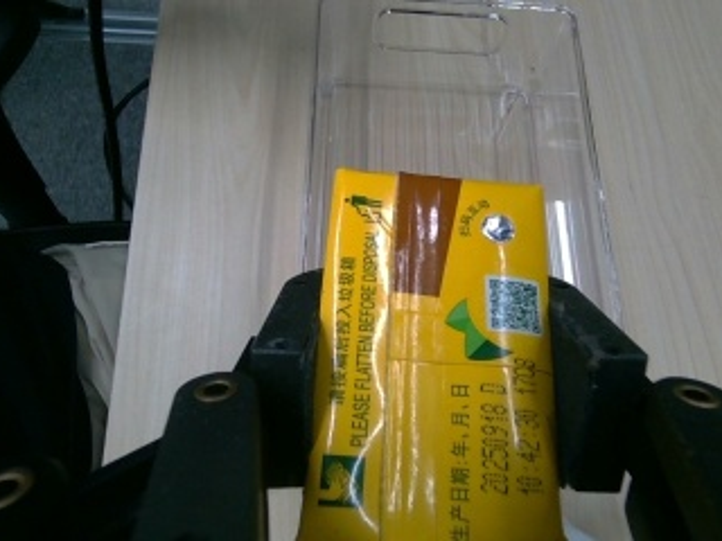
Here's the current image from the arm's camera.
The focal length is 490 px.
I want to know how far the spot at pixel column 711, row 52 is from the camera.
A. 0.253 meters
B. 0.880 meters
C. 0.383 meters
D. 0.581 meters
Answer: C
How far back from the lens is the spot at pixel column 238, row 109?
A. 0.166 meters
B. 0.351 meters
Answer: B
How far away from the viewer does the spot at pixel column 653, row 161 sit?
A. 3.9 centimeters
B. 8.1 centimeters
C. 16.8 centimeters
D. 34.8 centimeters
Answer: D
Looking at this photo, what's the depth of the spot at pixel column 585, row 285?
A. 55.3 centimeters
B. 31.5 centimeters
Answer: B
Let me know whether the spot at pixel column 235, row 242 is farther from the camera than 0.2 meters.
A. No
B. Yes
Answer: B
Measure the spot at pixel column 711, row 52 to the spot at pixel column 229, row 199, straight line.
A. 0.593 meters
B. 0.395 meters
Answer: B
